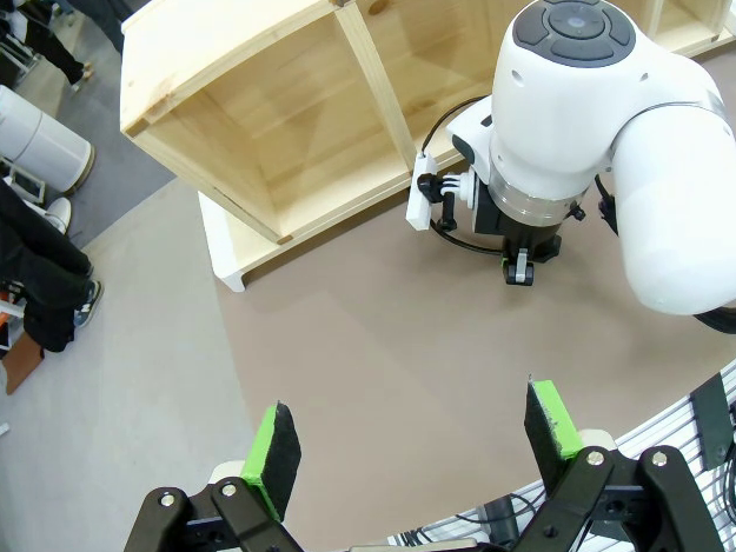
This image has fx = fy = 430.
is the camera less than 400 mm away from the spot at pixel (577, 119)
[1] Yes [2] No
[1]
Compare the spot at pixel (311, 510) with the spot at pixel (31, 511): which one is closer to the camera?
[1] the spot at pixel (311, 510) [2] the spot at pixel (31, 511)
[1]
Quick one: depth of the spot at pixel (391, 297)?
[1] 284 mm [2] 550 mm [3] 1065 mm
[2]
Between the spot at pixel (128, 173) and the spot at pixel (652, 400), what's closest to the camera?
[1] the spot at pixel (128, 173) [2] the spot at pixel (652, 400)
[2]
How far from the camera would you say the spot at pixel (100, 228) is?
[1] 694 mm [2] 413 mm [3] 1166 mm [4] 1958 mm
[4]
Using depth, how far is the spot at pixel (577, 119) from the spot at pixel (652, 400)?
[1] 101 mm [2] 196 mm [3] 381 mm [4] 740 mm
[3]
